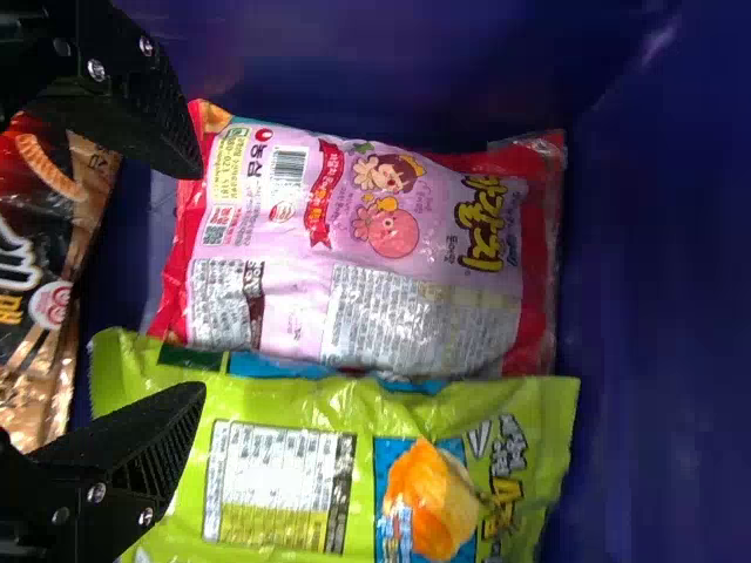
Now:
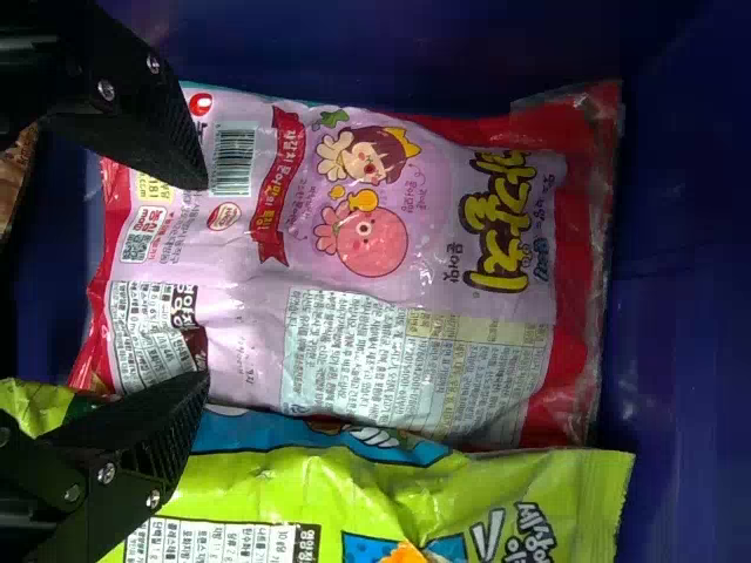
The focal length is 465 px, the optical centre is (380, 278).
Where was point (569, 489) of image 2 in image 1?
[536, 406]
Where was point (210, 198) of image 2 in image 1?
[269, 198]
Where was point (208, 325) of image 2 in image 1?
[269, 292]
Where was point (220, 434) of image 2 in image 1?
[280, 369]
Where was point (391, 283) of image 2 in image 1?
[407, 262]
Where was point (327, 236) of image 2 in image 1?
[362, 227]
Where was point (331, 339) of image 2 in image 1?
[363, 302]
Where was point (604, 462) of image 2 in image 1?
[560, 386]
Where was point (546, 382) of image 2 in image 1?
[517, 341]
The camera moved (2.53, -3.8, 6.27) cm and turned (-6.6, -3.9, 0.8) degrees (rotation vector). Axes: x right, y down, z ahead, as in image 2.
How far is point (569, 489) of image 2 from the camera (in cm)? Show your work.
Same point in image 1: (536, 406)
Lens distortion: small
Corrected for the turn = (536, 406) rotated by (6.6, 3.9, -0.8) degrees = (569, 350)
Disparity in y = 350 - 489 = -139 px
Pixels from centre = 350 - 278 = 72 px
Depth = (focal length × move down - pixels from centre × move ahead) / disparity = (465 × (-3.8) - 72 × 6.27) / (-139) = (-1767 - 451.44) / (-139) = -2218.44 / (-139) = 16.0 cm
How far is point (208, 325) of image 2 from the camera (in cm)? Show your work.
Same point in image 1: (269, 292)
Lens distortion: small
Corrected for the turn = (269, 292) rotated by (6.6, 3.9, -0.8) degrees = (302, 240)
Disparity in x = 302 - 208 = 94 px
Pixels from centre = 302 - 380 = -78 px
Depth = (focal length × move right - pixels from centre × move ahead) / disparity = (465 × 2.53 - (-78) × 6.27) / 94 = (1176.45 - (-489.06)) / 94 = 1665.51 / 94 = 17.7 cm
